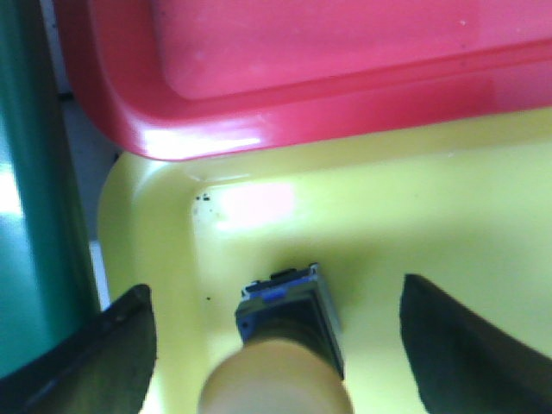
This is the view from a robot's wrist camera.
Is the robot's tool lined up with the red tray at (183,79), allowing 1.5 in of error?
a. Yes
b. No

b

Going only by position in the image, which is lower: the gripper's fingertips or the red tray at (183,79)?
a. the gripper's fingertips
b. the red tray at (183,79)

a

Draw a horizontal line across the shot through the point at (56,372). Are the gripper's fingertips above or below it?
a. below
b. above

b

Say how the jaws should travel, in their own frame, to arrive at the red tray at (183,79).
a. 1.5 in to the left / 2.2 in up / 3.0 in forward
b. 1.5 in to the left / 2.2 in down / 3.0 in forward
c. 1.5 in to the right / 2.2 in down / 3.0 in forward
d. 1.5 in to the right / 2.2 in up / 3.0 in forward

a

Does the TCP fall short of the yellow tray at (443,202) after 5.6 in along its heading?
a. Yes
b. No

b

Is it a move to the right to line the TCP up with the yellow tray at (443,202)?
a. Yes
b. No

a

